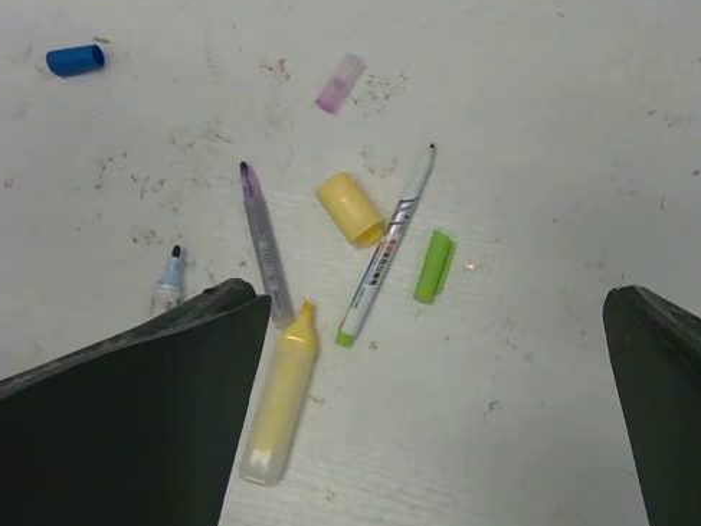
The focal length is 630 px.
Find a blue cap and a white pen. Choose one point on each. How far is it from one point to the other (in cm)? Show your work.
Blue cap: pixel (74, 61), depth ~ 40.2 cm
White pen: pixel (379, 264), depth ~ 36.8 cm
Offset in the image plane ~ 23.9 cm
Depth offset = 40.2 - 36.8 = 3.4 cm
Straight-line distance = sqrt(offset in the image plane**2 + depth offset**2) = sqrt(23.9**2 + 3.4**2) = 24.1 cm
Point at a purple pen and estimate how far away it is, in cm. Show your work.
Pixel: (252, 195)
Opposite edges: (244, 161), (284, 325)
Size in pixels = sqrt((284 - 244)**2 + (325 - 161)**2) = 169 px
Real size ~ 10.4 cm
Depth = focal length * real size / size in pixels = 630 * 10.4 / 169 = 38.8 cm
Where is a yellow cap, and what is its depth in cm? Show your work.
Pixel: (340, 195)
Opposite edges: (328, 178), (374, 243)
Size in pixels = sqrt((374 - 328)**2 + (243 - 178)**2) = 80 px
Real size ~ 4.7 cm
Depth = focal length * real size / size in pixels = 630 * 4.7 / 80 = 37.0 cm
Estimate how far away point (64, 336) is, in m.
0.378
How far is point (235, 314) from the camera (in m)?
0.127
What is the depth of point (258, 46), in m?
0.410
